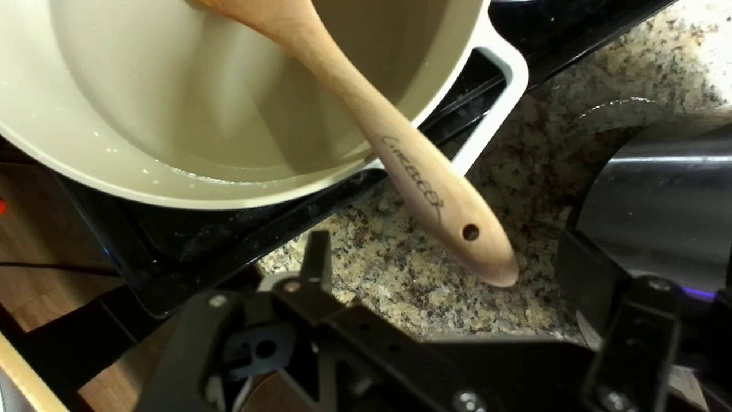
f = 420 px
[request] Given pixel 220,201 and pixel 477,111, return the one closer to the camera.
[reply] pixel 220,201
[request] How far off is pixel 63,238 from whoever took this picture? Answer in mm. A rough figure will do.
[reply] 1151 mm
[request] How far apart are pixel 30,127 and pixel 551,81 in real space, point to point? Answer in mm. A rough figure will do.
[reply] 358 mm
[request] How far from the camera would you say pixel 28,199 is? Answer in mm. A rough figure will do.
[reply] 1142 mm
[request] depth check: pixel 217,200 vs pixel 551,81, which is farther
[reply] pixel 551,81
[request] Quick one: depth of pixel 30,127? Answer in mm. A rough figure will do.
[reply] 177 mm
